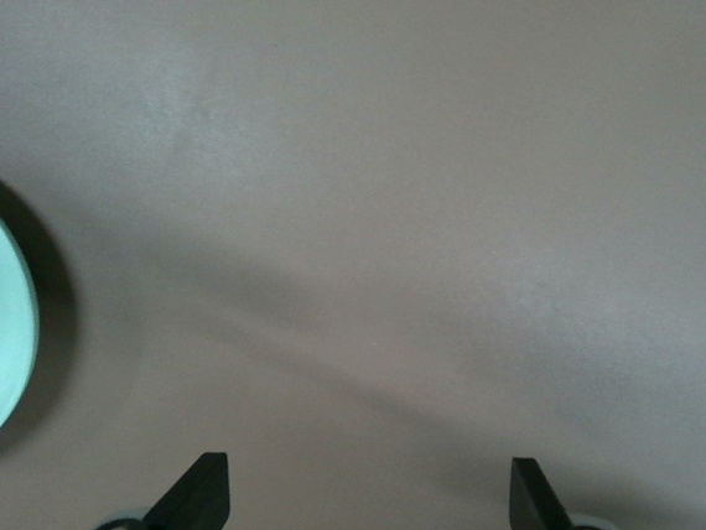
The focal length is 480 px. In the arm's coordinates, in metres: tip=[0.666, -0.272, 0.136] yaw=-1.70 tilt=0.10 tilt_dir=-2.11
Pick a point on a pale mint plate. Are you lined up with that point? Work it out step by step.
Pale mint plate: at (17, 296)
Where the gripper would land: (364, 375)
Error right in the picture ≈ -0.188 m
Error up in the picture ≈ 0.057 m
Picture right, in the arm's axes = (cos(yaw), sin(yaw)) = (cos(-1.70), sin(-1.70)) = (-0.129, -0.992)
Picture up, in the arm's axes = (-sin(yaw), cos(yaw)) = (0.992, -0.129)
Move = error right · picture right + error up · picture up = -0.188 · (-0.129, -0.992) + 0.057 · (0.992, -0.129) = (0.081, 0.179) m
Goal = tip + move = (0.666, -0.272) + (0.081, 0.179) = (0.747, -0.093) m
Length of the move = √(0.081² + 0.179²) = 0.196 m
Lined up (within 0.02 m)? 0.196 ≥ 0.02, so no
